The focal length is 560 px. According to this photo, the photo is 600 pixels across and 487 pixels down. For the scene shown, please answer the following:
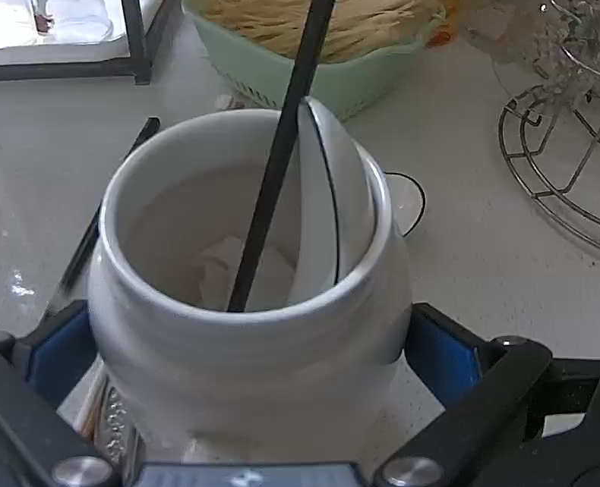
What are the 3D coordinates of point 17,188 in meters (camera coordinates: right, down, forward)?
(-0.165, -0.029, 0.298)

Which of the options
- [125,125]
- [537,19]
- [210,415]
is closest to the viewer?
[210,415]

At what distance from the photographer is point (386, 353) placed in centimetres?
11.6

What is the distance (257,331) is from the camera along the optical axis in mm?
96

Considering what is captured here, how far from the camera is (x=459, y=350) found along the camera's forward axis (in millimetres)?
105

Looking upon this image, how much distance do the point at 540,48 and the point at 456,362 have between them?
263 mm

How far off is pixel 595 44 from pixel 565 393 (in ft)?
0.857

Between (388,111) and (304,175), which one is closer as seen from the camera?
(304,175)

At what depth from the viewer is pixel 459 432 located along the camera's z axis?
0.229 feet

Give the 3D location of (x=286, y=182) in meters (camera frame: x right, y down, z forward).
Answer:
(-0.003, -0.015, 0.135)

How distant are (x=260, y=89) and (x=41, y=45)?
183 mm

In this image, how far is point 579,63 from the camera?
0.919ft

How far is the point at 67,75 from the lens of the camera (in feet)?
1.195

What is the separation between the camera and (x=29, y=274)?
261 millimetres

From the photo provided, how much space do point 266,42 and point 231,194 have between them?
21.1 cm

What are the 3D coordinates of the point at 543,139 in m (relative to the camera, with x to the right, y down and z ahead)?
(0.160, -0.063, 0.338)

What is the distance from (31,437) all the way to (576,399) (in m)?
0.088

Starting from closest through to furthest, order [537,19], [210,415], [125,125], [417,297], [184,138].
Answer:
[210,415]
[184,138]
[417,297]
[537,19]
[125,125]

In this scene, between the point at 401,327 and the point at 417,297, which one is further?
the point at 417,297

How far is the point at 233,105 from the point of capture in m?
0.346

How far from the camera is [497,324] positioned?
0.829 feet

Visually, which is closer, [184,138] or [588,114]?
[184,138]

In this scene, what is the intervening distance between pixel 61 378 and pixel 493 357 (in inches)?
3.27
